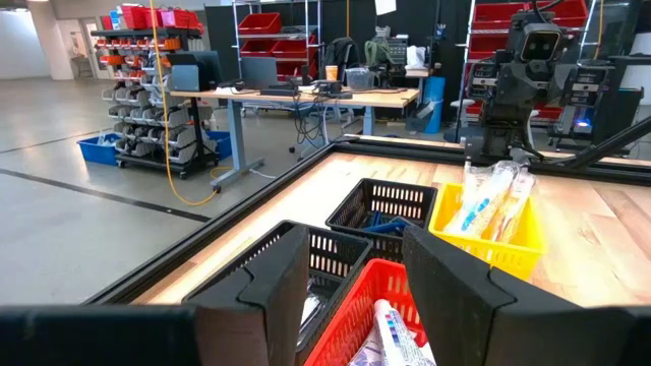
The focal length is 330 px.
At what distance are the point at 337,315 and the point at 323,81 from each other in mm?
2236

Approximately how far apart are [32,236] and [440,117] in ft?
13.30

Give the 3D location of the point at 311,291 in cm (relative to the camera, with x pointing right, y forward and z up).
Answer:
(-1.8, 35.3, -11.2)

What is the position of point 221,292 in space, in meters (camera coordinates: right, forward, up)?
(-0.021, 0.065, -0.021)

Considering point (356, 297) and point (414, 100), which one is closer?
point (356, 297)

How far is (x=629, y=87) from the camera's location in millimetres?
3239

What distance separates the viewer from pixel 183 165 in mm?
3060

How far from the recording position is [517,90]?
0.49m

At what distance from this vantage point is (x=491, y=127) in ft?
2.22

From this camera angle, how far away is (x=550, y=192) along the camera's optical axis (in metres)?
0.58

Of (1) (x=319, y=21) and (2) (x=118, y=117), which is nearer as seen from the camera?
(2) (x=118, y=117)

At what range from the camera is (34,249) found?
2032 millimetres

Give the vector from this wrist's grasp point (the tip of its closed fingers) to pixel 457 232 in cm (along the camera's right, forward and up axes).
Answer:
(13.2, 25.3, -3.1)

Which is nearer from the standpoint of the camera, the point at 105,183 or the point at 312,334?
the point at 312,334

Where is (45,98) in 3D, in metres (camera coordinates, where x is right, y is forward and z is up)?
(-4.534, 5.221, 1.421)

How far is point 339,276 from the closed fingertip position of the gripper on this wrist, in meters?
0.27

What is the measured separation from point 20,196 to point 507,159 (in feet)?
11.78

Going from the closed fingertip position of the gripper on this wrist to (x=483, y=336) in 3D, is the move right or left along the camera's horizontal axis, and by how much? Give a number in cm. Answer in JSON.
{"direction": "right", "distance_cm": 1.9}

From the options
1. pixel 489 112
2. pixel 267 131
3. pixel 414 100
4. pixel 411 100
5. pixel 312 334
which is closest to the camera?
pixel 312 334

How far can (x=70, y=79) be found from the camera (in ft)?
18.54

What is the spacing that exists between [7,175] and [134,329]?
438.1 cm

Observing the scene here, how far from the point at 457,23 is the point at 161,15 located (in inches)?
139.38

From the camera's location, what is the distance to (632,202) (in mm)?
542

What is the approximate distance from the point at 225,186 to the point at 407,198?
2.64 meters

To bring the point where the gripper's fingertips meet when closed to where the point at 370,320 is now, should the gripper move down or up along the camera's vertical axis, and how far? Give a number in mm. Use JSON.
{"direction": "down", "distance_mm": 101}

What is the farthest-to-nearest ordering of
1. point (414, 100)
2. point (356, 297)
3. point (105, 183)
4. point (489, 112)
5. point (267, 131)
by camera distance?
point (267, 131) → point (105, 183) → point (414, 100) → point (489, 112) → point (356, 297)

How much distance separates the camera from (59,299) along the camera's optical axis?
1623mm
